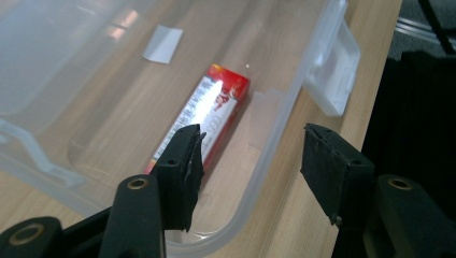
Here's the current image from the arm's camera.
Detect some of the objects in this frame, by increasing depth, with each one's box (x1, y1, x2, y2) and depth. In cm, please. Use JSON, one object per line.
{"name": "clear plastic container", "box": [0, 0, 356, 257], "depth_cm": 24.2}
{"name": "white paper piece", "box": [143, 25, 183, 64], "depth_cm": 27.4}

